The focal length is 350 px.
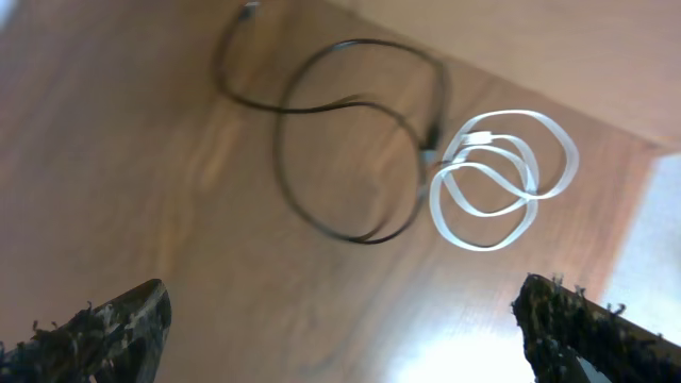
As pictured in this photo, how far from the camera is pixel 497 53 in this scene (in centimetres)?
36.7

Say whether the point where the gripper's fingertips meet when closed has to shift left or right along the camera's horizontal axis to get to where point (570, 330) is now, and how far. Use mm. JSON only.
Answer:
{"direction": "right", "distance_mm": 51}

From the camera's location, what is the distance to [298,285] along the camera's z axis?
1.275 feet

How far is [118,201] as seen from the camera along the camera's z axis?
1.341ft

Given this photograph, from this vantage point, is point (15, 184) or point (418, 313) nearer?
point (418, 313)

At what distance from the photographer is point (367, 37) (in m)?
0.415

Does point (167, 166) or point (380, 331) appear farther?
point (167, 166)

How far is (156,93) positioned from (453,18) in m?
0.351

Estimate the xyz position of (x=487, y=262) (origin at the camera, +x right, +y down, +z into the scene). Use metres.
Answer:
(0.167, 0.081, 0.382)

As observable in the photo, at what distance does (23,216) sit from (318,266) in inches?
14.24

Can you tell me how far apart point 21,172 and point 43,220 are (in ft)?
0.219

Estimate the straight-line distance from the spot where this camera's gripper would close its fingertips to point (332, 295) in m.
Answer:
0.303

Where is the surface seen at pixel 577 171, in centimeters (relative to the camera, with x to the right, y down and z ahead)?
(27.2, -2.0, 38.7)

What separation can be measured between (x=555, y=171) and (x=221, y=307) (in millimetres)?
409

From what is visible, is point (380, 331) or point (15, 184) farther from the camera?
point (15, 184)

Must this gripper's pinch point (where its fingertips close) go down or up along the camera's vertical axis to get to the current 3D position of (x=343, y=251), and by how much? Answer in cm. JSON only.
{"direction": "down", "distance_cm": 3.5}

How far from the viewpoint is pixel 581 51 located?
31.1 centimetres

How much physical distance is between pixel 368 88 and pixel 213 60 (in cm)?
19.3

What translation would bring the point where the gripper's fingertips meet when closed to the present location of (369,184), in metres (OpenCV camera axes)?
(0.038, -0.041, 0.302)

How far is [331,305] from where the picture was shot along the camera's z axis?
385 mm

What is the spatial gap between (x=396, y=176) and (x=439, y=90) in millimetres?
113

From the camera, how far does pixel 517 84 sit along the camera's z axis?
0.400m

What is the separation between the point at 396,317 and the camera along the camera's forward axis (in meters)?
0.381

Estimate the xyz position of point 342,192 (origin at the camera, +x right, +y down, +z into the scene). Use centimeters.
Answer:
(0.6, 0.3, 39.7)

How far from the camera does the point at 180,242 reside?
40.0 cm
